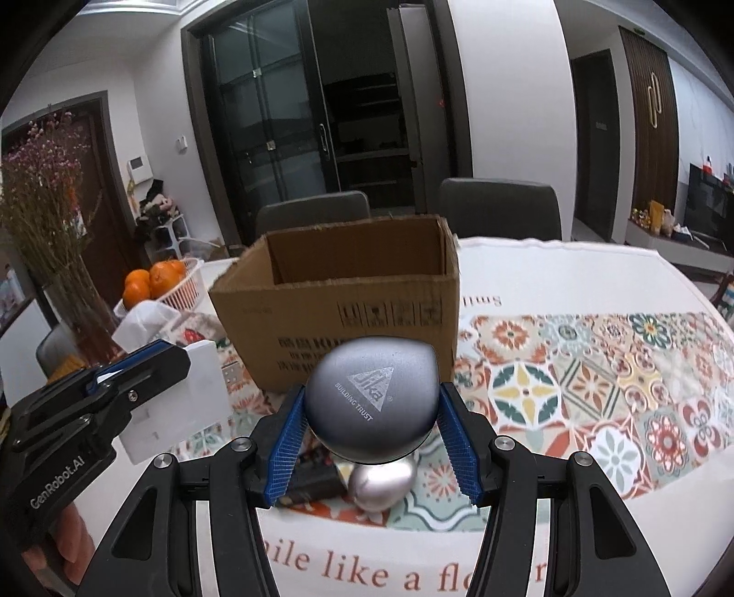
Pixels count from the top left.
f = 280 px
> Does the spot at (x=303, y=200) appear closer to the camera than the spot at (x=437, y=125) in this picture?
yes
> Does the spot at (x=390, y=258) fall at a range of less than 0.2m from the camera?
no
> What's the camera depth reading for the spot at (x=574, y=358)? No need to be exact.
0.29m
> Tell me the depth offset from the spot at (x=226, y=432) to the spot at (x=460, y=173). No need to be exact.
0.95m
